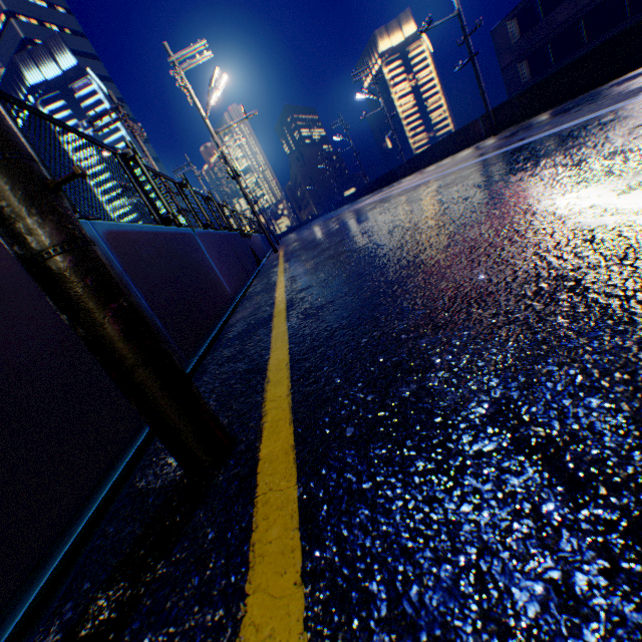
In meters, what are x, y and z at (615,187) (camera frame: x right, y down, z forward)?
(1.69, -0.77, 1.84)

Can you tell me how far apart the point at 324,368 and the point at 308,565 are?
2.88 ft

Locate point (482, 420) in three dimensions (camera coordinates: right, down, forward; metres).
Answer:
(0.40, 0.25, 0.81)

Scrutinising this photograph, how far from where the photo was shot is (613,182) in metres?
1.93

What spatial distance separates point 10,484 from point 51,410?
1.09ft

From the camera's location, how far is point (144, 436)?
1.62 m

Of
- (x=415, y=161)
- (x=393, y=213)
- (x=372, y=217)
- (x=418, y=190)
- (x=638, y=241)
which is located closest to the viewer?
(x=638, y=241)

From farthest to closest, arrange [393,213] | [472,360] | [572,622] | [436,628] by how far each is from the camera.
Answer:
[393,213], [472,360], [436,628], [572,622]

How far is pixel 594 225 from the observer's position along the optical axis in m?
1.52

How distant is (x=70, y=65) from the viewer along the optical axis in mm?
67062

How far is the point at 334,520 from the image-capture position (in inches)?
29.6

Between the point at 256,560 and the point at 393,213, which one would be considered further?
the point at 393,213

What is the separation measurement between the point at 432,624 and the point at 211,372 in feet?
6.88

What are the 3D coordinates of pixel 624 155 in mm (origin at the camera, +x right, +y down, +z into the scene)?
(2188, -1190, 2314)

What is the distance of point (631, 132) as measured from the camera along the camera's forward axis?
2863 mm

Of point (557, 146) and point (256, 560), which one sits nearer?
point (256, 560)

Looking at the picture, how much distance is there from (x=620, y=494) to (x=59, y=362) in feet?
6.56

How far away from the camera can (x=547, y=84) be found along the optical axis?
13.8m

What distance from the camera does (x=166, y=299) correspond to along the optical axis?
294 centimetres

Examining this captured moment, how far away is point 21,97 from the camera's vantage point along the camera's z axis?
2655 inches

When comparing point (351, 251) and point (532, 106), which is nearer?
point (351, 251)

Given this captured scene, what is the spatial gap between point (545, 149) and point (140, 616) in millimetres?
5885

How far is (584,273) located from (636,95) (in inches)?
249
